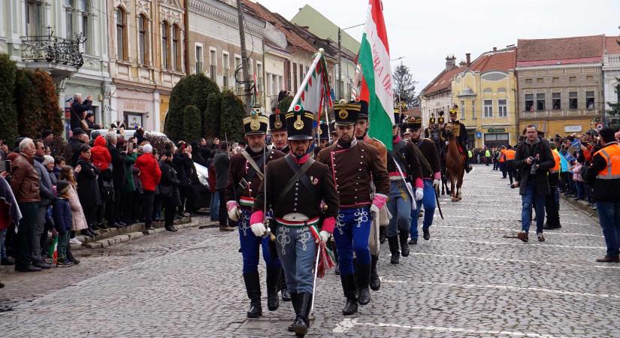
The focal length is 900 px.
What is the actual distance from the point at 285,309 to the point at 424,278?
8.03 feet

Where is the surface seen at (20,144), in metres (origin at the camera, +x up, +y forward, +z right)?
(0.36, 13.14, -4.24)

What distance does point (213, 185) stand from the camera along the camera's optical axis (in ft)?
67.6

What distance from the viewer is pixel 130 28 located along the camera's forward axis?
36094 millimetres

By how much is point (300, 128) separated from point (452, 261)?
209 inches

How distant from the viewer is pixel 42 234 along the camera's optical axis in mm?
14133

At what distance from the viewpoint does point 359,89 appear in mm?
12500

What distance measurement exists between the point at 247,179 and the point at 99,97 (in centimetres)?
2478

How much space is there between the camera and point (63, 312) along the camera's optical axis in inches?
378

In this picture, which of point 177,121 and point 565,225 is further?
point 177,121

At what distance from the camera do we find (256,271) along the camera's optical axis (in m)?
9.11

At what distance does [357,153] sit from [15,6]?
846 inches

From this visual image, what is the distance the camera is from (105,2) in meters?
34.0

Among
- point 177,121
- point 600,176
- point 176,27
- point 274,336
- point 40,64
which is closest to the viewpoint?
point 274,336

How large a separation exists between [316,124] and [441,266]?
262 centimetres

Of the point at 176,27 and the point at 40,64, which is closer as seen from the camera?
the point at 40,64

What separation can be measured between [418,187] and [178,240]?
6008 millimetres

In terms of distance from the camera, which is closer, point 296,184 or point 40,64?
point 296,184

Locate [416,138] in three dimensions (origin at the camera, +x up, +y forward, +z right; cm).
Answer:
(51, 1510, 180)

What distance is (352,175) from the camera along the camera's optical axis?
9422mm

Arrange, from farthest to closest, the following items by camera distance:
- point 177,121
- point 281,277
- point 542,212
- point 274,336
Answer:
point 177,121
point 542,212
point 281,277
point 274,336

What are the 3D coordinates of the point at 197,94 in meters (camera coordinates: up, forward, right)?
(2.78, 33.31, -4.19)

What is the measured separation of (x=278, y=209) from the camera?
832 centimetres
